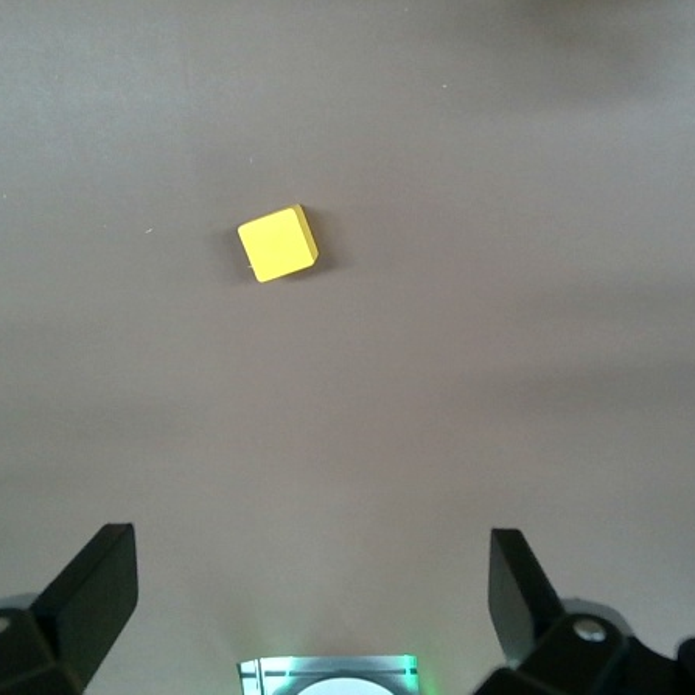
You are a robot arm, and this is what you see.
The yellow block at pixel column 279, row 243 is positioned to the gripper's left.
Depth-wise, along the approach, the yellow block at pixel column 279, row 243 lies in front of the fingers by 339 millimetres.
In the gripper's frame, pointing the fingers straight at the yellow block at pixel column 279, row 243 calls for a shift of 50 millimetres left and 87 millimetres up.
